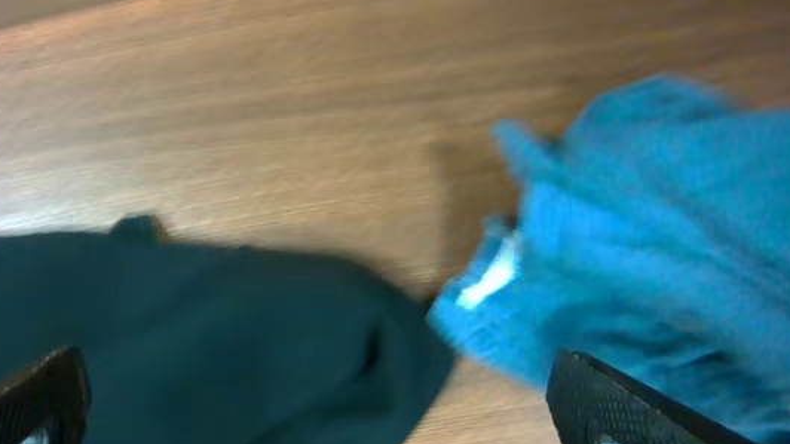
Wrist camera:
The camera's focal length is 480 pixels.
> The blue garment at (658, 284) — depth? Measure in mm.
197
> What's the straight-line gap from fingertip to the cloth at (263, 357)? Measure in mm.
182
> Is the blue garment at (658, 284) right of the gripper or left of it?
right
